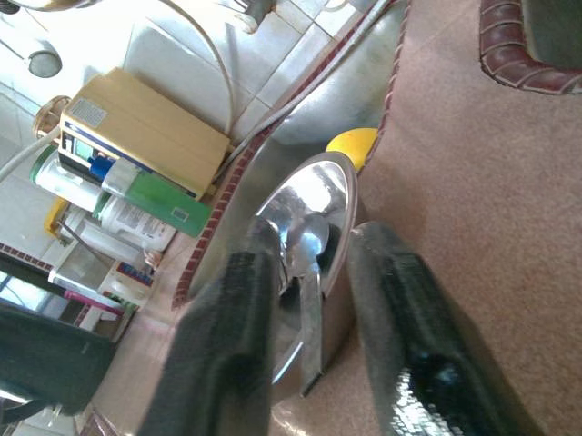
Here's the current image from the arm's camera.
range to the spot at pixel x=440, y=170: 5.8 inches.
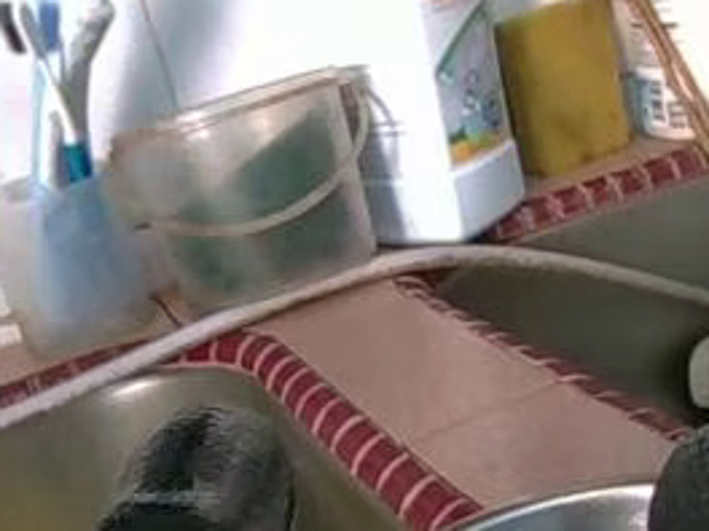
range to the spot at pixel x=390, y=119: 20.7 inches.
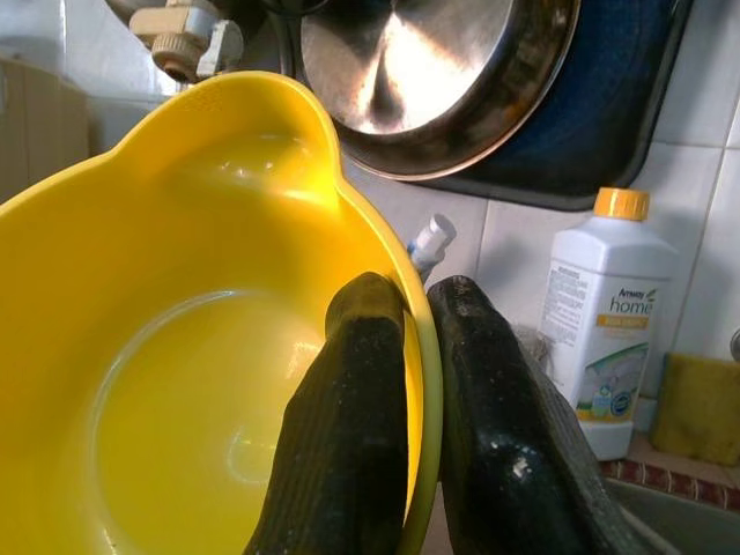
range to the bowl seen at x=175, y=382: 5.6 inches.
